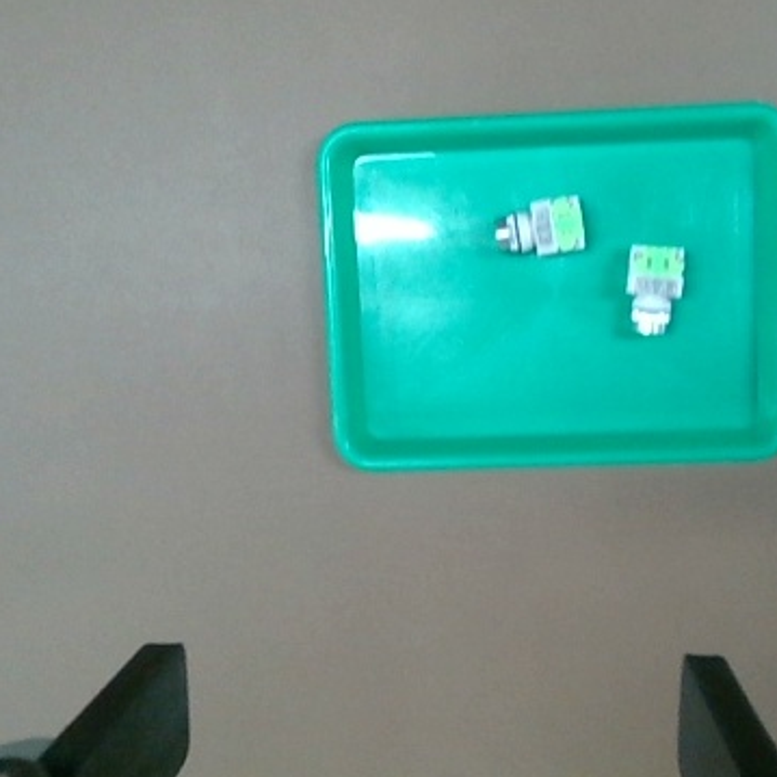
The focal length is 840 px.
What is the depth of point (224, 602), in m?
0.665
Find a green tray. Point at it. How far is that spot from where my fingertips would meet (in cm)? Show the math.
Where the fingertips would meet: at (434, 703), depth ≈ 16.4 cm
Green tray: at (438, 377), depth ≈ 63.6 cm
Ahead = object depth − fingertip depth = 63.6 − 16.4 = 47.2 cm
Right of the fingertips ≈ -2.7 cm
Down from the fingertips ≈ -6.8 cm
Total distance = √(ahead² + right² + down²) = √(47.2² + (-2.7)² + (-6.8)²) = 47.8 cm
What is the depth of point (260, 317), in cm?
63.6
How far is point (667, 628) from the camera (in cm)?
65.2
